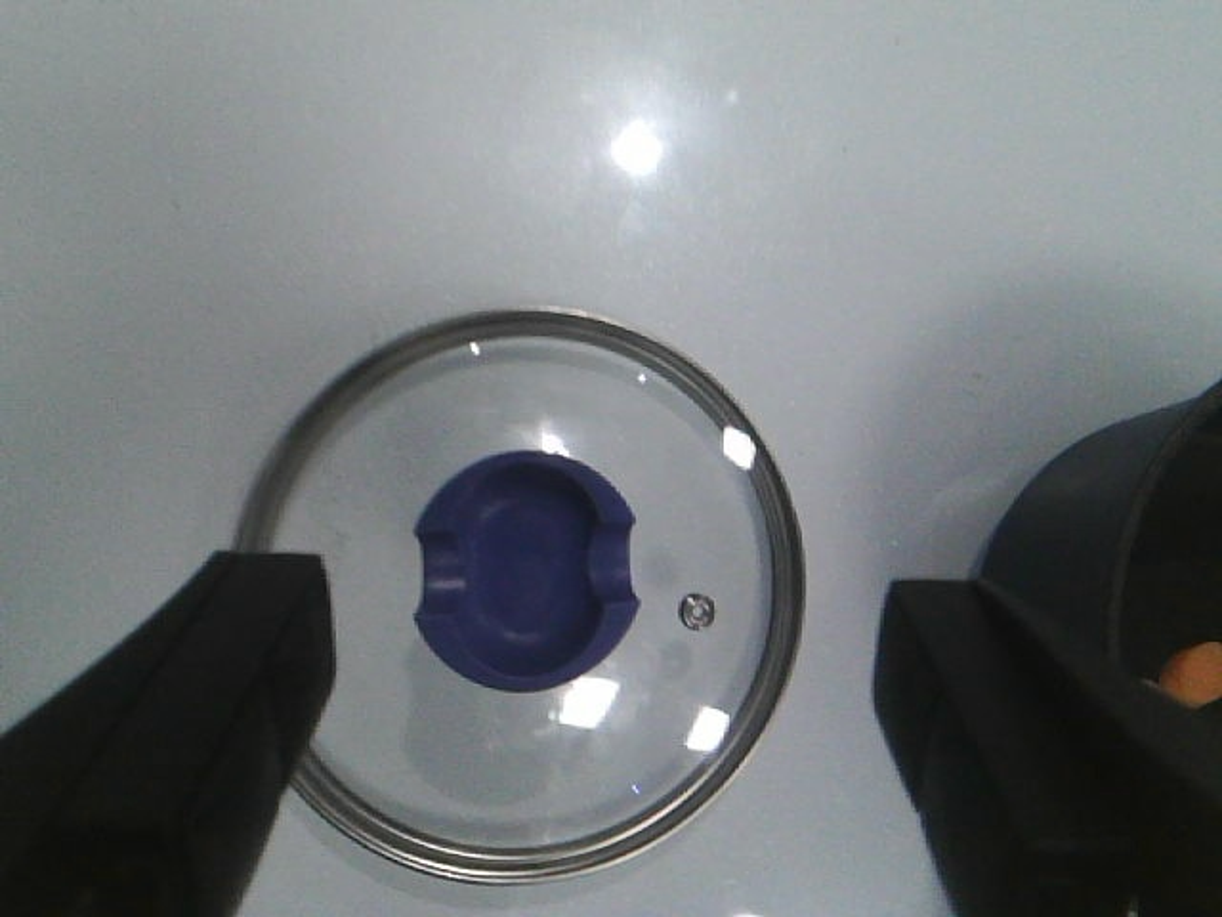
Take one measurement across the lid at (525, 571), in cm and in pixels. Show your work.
Physical size: about 17.6 cm
Opposite edges: (464, 317), (597, 866)
Apparent size = sqrt((597 - 464)^2 + (866 - 317)^2) = 565 px
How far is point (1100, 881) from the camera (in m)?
0.07
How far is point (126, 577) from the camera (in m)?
0.29
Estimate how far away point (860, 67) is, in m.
0.35
